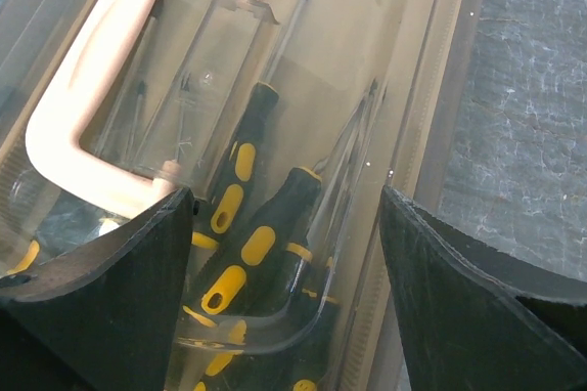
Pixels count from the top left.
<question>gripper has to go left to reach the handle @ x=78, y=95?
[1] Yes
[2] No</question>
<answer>[1]</answer>
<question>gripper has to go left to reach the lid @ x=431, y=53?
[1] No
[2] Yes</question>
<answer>[1]</answer>
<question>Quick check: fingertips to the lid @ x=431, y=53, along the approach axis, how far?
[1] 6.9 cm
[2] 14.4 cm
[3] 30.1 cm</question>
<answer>[1]</answer>
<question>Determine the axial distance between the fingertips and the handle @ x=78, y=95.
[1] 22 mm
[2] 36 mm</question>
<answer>[2]</answer>
